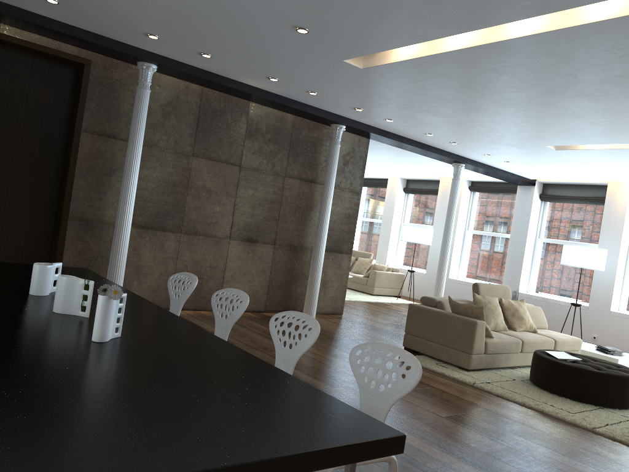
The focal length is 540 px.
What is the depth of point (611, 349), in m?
7.914
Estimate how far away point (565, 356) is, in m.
5.812
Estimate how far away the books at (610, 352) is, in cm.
792.0
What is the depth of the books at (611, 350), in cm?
791.9
